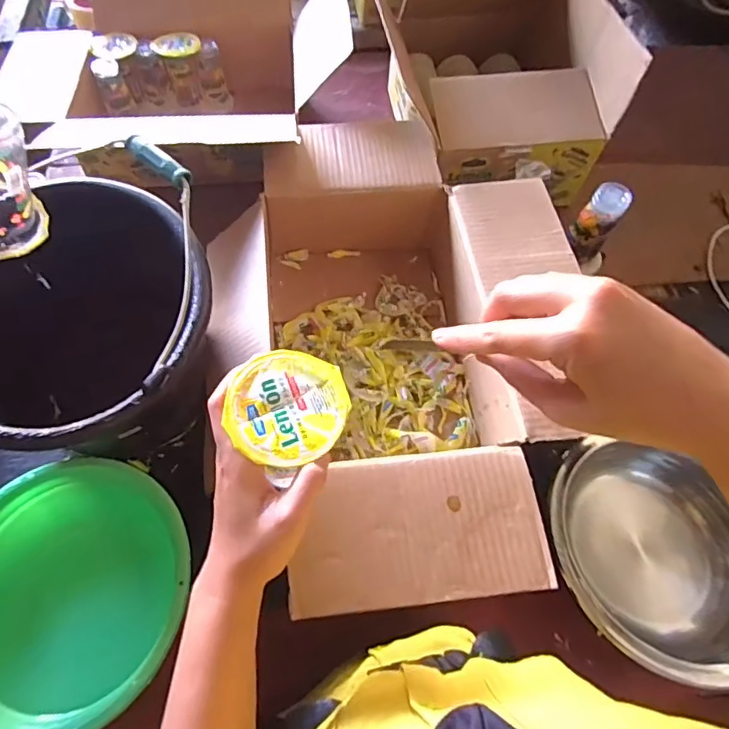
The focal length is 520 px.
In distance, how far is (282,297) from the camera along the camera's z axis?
68.8cm

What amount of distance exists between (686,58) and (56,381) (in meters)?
1.128

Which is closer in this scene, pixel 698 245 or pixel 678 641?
pixel 678 641

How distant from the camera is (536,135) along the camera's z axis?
0.710 metres

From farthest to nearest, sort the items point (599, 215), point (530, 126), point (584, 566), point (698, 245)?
point (698, 245), point (530, 126), point (599, 215), point (584, 566)

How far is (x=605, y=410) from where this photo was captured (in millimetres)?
238

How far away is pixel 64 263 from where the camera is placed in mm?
508

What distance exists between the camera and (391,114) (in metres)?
0.903

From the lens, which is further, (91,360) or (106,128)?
(106,128)

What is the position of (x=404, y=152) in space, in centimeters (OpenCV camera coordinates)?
(5.2, -28.2, 66.3)

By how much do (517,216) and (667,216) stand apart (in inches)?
16.60

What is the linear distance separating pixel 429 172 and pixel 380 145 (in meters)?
0.078

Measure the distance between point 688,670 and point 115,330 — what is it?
0.633 metres

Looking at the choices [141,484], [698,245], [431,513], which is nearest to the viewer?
[431,513]

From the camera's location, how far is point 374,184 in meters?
0.648

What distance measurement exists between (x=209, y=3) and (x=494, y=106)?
1.663 feet

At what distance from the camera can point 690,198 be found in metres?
0.888

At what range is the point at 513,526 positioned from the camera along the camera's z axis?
492 millimetres

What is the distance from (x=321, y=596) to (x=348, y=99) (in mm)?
803

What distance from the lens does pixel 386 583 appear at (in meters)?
0.467

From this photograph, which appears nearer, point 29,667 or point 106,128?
point 29,667

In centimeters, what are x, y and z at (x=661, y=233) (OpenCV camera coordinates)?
(48.9, -22.2, 88.6)

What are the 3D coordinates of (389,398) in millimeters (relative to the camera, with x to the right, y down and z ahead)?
(28, 38, 632)
